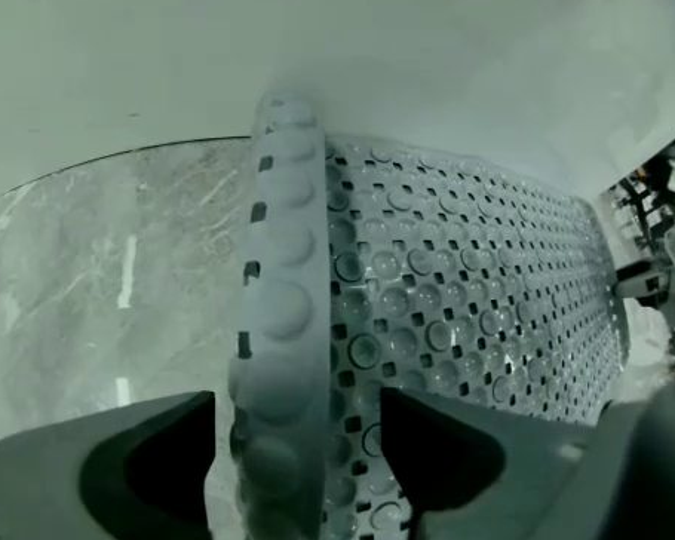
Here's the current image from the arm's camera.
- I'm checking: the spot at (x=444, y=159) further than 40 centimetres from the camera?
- Nope.
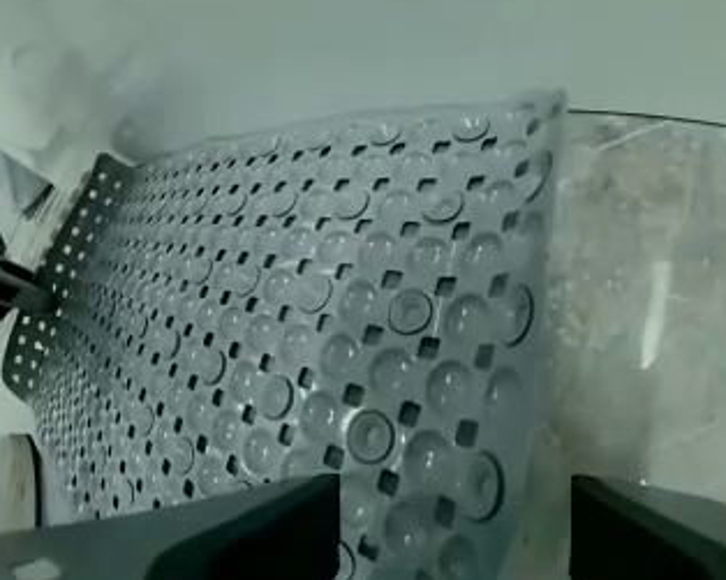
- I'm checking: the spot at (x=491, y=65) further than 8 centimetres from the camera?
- Yep.
